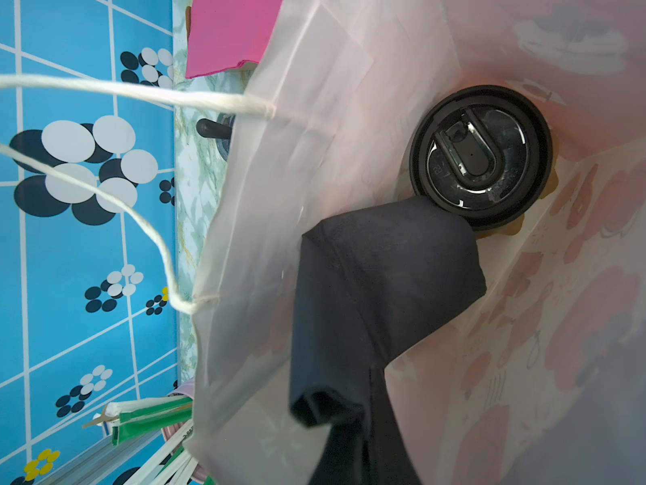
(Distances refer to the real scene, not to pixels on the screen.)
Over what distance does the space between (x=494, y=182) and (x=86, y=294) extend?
2.013ft

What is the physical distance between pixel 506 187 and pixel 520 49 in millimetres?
71

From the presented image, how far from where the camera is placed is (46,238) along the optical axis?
456 millimetres

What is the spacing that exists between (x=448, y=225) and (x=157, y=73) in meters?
0.576

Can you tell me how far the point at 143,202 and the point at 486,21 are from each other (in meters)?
0.590

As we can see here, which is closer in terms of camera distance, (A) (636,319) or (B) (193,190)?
(A) (636,319)

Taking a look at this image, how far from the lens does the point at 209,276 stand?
0.304 ft

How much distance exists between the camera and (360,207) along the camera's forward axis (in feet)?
0.531

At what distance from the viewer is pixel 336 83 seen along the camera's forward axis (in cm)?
9.2

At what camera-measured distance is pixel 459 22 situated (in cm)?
11.3

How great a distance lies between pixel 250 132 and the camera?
80 mm

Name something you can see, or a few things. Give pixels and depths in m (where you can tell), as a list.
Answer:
- dark napkin (386, 285)
- takeout coffee (480, 158): 0.153 m

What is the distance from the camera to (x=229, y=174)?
8.4 cm

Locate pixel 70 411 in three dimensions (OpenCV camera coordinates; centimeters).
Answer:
(-40.6, 25.6, 53.4)

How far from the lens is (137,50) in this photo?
0.482 meters

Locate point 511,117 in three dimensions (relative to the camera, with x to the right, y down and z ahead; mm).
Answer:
(113, -70, 143)

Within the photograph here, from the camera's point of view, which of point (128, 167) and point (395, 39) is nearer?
point (395, 39)

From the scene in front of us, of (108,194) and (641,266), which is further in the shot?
(108,194)
